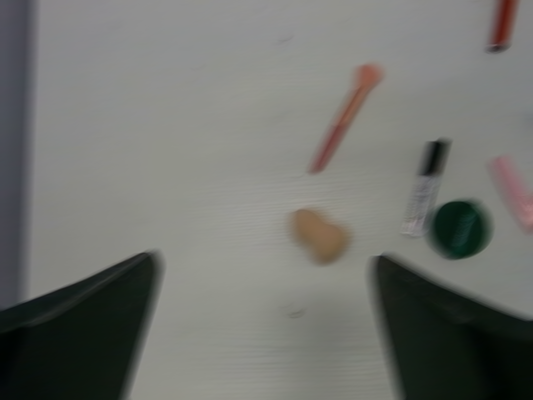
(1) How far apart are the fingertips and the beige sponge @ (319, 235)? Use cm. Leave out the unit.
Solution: 16.9
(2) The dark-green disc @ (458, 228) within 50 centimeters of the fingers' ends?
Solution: Yes.
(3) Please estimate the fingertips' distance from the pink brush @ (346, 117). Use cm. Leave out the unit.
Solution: 23.7
